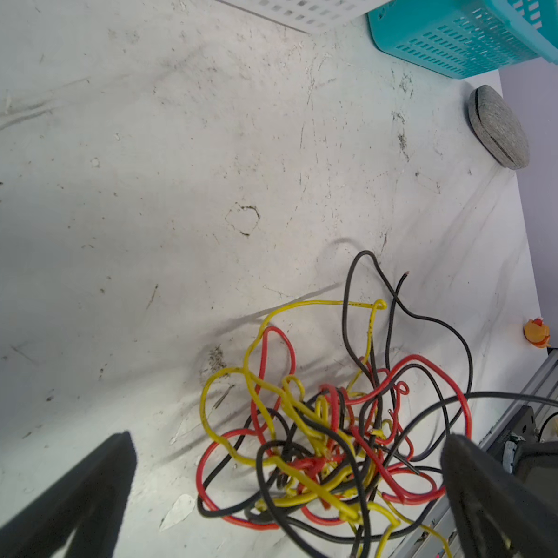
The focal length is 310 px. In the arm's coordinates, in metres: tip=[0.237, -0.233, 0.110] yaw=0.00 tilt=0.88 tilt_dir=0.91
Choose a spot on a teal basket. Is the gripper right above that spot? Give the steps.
Teal basket: at (459, 37)
Where the gripper would land: (183, 406)
Gap right in the image: about 0.214 m
Gap up in the image: about 0.289 m
Image right, in the arm's axes = (cos(yaw), sin(yaw)) = (cos(0.00), sin(0.00)) = (1.000, 0.000)
Image up, in the arm's axes = (-sin(yaw), cos(yaw)) = (0.000, 1.000)
Move = gap right * image right + gap up * image up = 0.214 * (1.000, 0.000) + 0.289 * (0.000, 1.000) = (0.214, 0.289) m
Target = tip + move = (0.237, -0.233) + (0.214, 0.289) = (0.451, 0.056) m
Distance to move = sqrt(0.214^2 + 0.289^2) = 0.360 m
Lined up (within 0.02 m)? 0.360 >= 0.02, so no
